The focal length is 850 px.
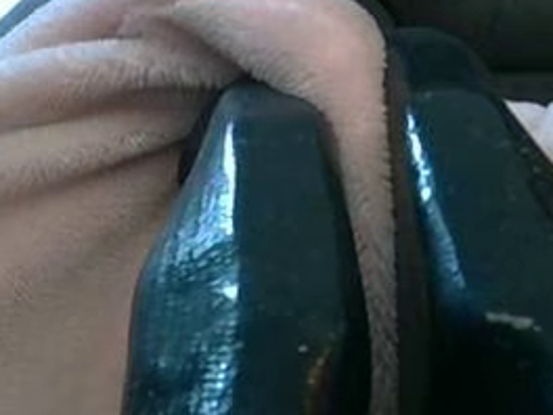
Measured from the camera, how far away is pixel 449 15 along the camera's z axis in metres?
0.634

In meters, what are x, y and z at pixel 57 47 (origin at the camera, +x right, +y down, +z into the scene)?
(-0.026, -0.019, 0.096)

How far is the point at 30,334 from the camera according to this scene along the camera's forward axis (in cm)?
9.6

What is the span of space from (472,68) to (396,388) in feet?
0.102

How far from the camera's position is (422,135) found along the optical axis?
69 millimetres

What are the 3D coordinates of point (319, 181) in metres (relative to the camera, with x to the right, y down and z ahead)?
(0.003, -0.002, 0.066)

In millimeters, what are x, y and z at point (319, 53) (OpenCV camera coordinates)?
(4, -15, 80)

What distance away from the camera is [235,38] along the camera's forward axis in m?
0.084

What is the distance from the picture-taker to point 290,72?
8.0cm

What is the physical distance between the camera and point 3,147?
97 mm

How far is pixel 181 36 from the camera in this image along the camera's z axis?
90 mm

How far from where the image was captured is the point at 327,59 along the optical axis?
0.262ft

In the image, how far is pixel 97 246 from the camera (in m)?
0.098

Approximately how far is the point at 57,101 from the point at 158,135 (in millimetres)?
12
